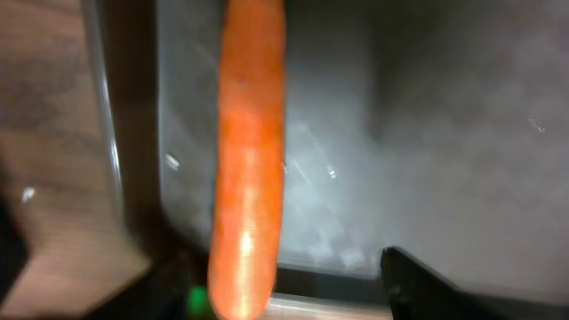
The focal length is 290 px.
[request] depth of the carrot @ (249, 160)
[reply] 3.5 inches
[request] depth of the spot at (370, 74)
[reply] 4.0 inches
[request] I want to know how far the spot at (81, 20) is from the camera.
[reply] 3.7 inches
[request] Camera distance of the spot at (397, 256)?
[reply] 3.3 inches
[request] Give me the range from the camera to the spot at (152, 12).
[reply] 3.6 inches
[request] Estimate, in the real 3D scene, the distance from the carrot @ (249, 160) to the spot at (152, 12).
[reply] 2.3 inches
[request] Work out how far the spot at (81, 20) is from the spot at (177, 59).
[reply] 1.3 inches
[request] If I'm looking through this camera, how far away is the spot at (17, 47)?
[reply] 3.9 inches
